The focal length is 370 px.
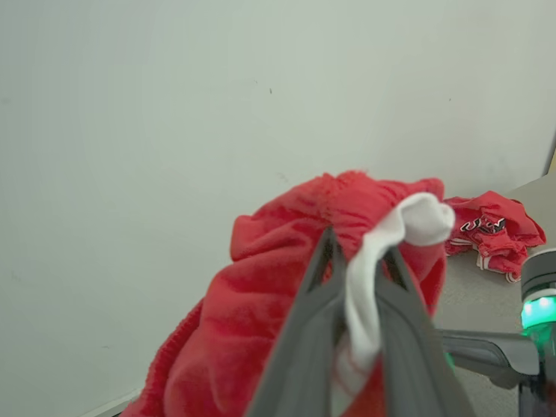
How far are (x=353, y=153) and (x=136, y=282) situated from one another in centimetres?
51.1

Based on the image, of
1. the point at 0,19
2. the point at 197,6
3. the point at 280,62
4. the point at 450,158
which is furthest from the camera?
the point at 450,158

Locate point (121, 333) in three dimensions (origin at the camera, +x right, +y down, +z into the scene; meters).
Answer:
(-0.270, 0.220, 0.699)

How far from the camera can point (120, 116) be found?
1.877 feet

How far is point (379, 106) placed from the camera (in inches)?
32.55

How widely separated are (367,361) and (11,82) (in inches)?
22.60

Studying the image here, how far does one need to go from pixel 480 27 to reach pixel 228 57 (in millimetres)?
747

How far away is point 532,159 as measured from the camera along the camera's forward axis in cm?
141.1

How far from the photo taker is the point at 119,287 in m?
0.665

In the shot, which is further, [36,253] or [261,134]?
[261,134]

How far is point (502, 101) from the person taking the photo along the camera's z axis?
1112mm

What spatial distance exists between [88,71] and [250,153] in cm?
27.3

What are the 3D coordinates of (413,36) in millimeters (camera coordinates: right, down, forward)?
(314, -405, 809)

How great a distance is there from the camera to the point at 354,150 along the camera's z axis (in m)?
0.834

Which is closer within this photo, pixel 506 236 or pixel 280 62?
pixel 506 236

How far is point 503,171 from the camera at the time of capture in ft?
4.223

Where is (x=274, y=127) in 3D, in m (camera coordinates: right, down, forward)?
(-0.005, -0.153, 0.706)

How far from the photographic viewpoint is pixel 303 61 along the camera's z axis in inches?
27.13

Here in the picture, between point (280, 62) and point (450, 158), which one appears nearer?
point (280, 62)

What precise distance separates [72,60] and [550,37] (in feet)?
4.739

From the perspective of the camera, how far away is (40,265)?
590 mm

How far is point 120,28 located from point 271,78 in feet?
0.795

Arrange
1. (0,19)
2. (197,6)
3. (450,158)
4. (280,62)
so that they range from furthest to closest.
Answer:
(450,158) → (280,62) → (197,6) → (0,19)
